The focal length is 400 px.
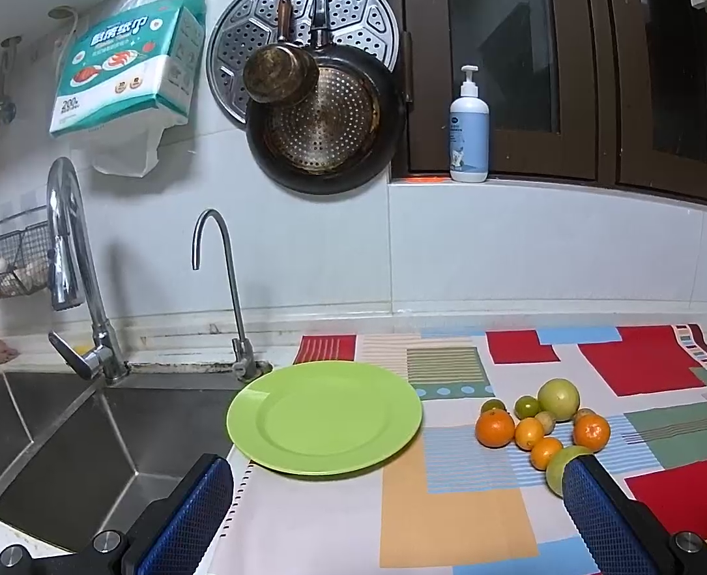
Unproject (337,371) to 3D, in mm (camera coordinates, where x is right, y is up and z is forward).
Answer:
(-22, -112, 525)

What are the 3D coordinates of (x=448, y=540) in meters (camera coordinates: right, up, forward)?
(0.073, -0.201, 0.267)

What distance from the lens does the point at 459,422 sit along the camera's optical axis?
1.378ft

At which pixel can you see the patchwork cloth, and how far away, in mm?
[455,527], 279 mm

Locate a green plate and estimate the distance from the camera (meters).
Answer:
[324,417], 0.442 meters

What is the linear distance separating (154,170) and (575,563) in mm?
762

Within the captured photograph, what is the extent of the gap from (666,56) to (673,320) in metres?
0.535

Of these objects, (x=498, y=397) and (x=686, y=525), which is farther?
(x=498, y=397)

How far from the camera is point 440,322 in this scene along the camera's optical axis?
626 millimetres

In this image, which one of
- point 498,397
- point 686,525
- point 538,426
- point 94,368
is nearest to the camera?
point 686,525

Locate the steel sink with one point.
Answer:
(44, 448)

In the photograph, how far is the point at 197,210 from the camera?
62.2cm

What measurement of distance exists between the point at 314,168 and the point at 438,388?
1.129 ft

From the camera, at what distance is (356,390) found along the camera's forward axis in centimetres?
49.3

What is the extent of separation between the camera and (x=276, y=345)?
2.153 feet

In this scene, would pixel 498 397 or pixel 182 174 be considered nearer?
pixel 498 397

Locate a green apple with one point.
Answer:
(558,467)

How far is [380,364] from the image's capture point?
1.853ft

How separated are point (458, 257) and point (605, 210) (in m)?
0.265

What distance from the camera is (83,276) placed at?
55.7 centimetres

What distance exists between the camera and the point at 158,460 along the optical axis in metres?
0.621
